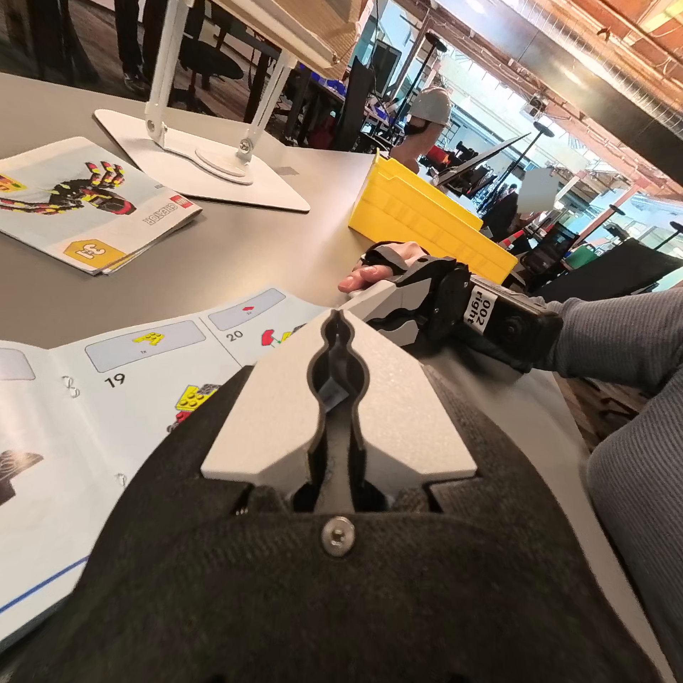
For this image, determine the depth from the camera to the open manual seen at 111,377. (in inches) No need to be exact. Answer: 5 in
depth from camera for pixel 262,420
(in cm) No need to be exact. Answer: 8 cm
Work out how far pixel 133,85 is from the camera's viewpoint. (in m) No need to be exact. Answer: 2.19 m
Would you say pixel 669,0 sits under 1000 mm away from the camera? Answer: no
